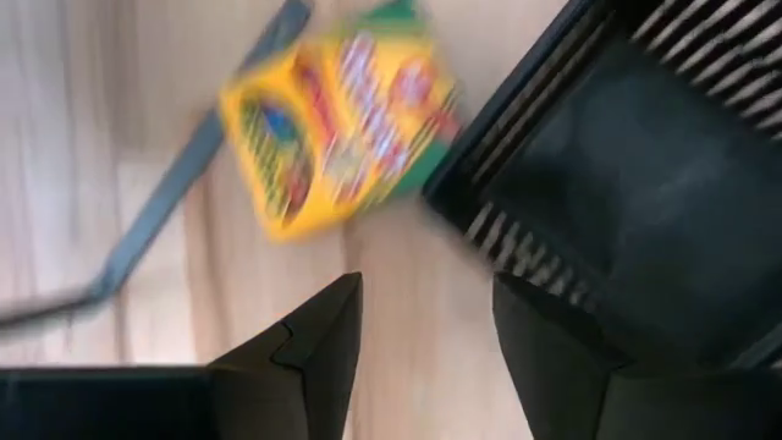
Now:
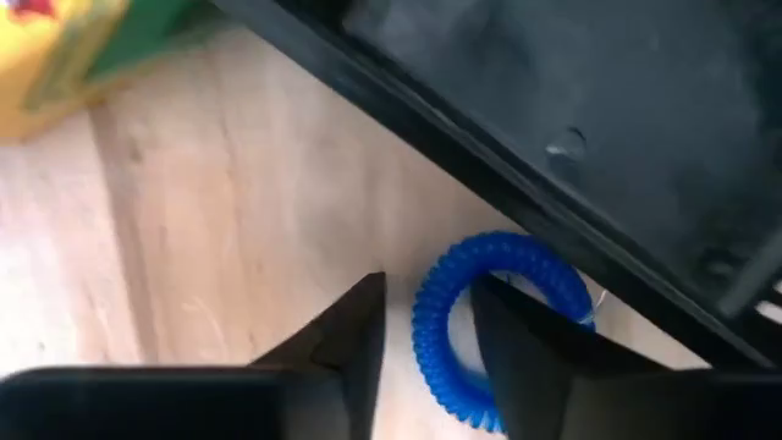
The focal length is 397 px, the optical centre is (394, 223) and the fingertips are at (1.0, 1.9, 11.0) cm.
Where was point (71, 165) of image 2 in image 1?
[328, 249]
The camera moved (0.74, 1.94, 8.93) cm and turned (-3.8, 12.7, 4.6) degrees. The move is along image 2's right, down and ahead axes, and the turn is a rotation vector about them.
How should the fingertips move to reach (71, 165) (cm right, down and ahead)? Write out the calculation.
Match in image 1: (328, 249)
Lens distortion: small
Without the rotation = (328, 249) rotated by (3.8, -12.7, -4.6) degrees = (234, 233)
Shift in x = 234 - 71 = 163 px
Pixels from centre = 234 - 394 = -160 px
Depth = (focal length · move right - pixels from centre · move ahead) / shift = (397 · 0.74 - (-160) · 8.93) / 163 = (293.78 - (-1428.8)) / 163 = 1722.58 / 163 = 10.6 cm
Right of the camera = (x - centre x) · depth / focal length = (71 - 394) · 10.6 / 397 = -8.6 cm
Down from the camera = (y - centre y) · depth / focal length = (165 - 223) · 10.6 / 397 = -1.5 cm
From the fingertips = (right, down, depth) - fingertips = (-8.6, -1.5, 10.6) - (1.0, 1.9, 11.0) = (-9.6, -3.4, -0.4) cm
If I closed now, would that point be between the fingertips? no
